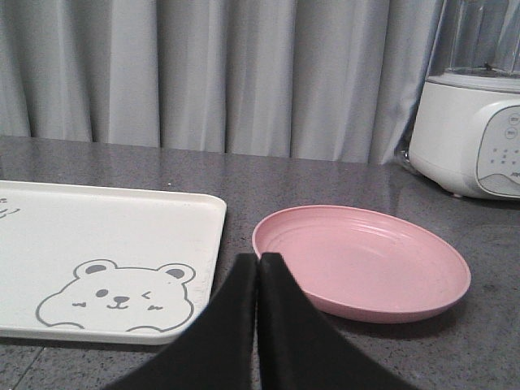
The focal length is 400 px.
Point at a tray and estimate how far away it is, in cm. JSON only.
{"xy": [103, 264], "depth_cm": 36.7}
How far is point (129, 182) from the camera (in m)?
0.588
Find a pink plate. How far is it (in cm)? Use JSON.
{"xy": [367, 266], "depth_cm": 39.5}
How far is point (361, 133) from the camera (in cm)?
77.6
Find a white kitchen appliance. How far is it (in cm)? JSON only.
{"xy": [465, 144], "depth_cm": 58.5}
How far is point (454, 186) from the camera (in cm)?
61.8
